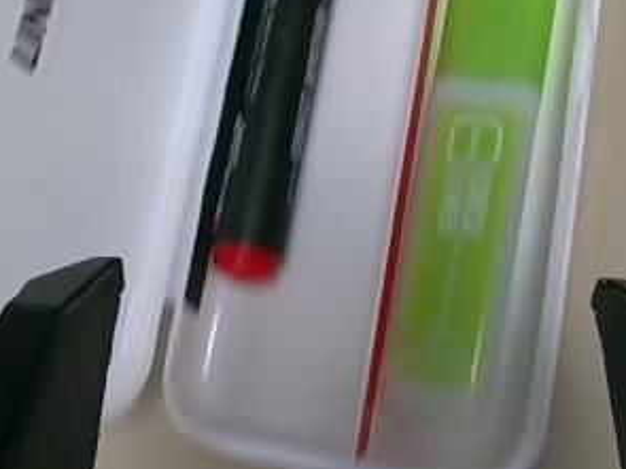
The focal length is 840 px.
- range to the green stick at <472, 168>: 19 centimeters.
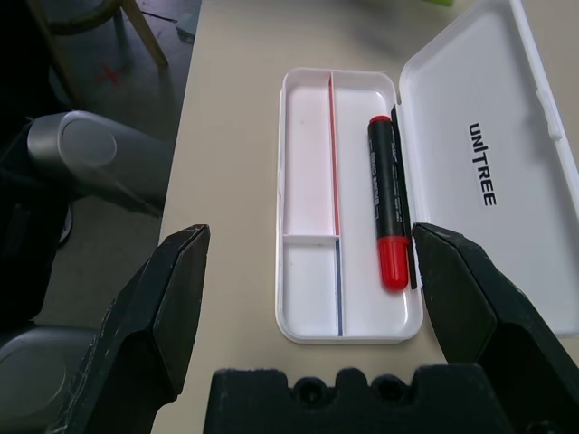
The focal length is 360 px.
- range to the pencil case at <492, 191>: 20 centimeters.
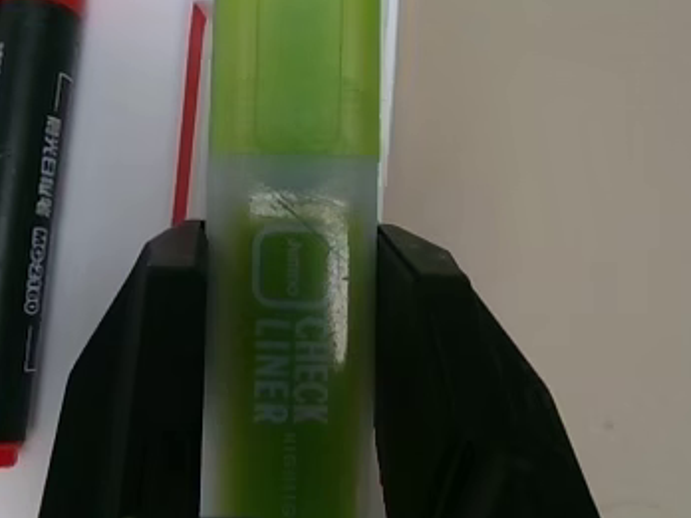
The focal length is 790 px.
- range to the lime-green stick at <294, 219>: 10 centimeters.
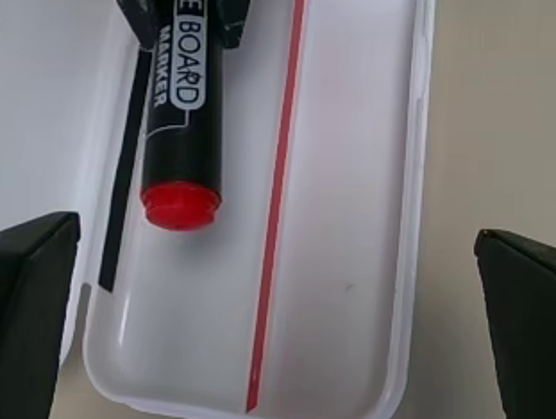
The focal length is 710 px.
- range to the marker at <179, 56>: 17 centimeters.
